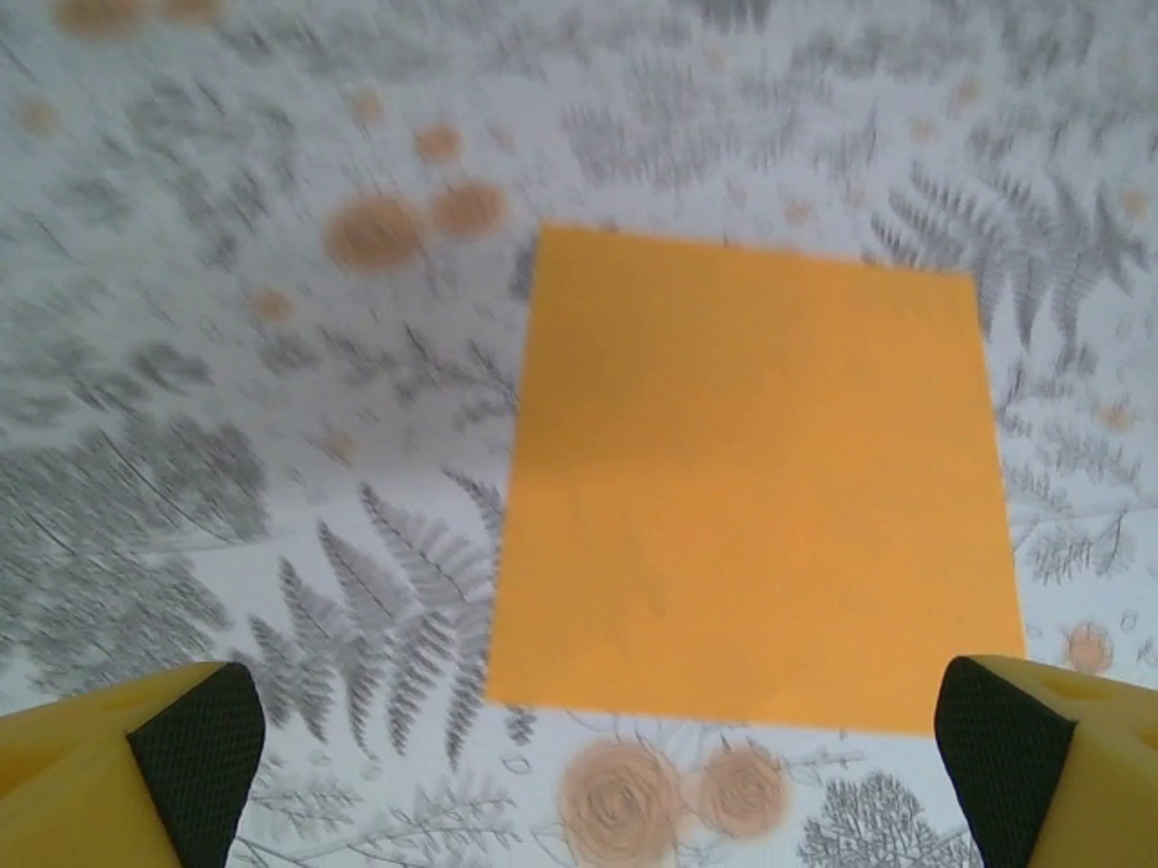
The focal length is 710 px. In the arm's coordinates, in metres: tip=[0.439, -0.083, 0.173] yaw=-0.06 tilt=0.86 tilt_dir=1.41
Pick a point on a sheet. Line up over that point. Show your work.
Sheet: pixel (751, 480)
Going straight down, the gripper lands at: (547, 719)
Error right in the image ≈ 0.079 m
Error up in the image ≈ 0.085 m
Image right, in the arm's axes = (cos(yaw), sin(yaw)) = (cos(-0.06), sin(-0.06)) = (0.998, -0.060)
Image up, in the arm's axes = (-sin(yaw), cos(yaw)) = (0.060, 0.998)
Move = error right * image right + error up * image up = 0.079 * (0.998, -0.060) + 0.085 * (0.060, 0.998) = (0.084, 0.080) m
Goal = tip + move = (0.439, -0.083) + (0.084, 0.080) = (0.523, -0.003) m
Length of the move = sqrt(0.084^2 + 0.080^2) = 0.116 m
Lined up already (within 0.02 m)? 0.116 >= 0.02, so no
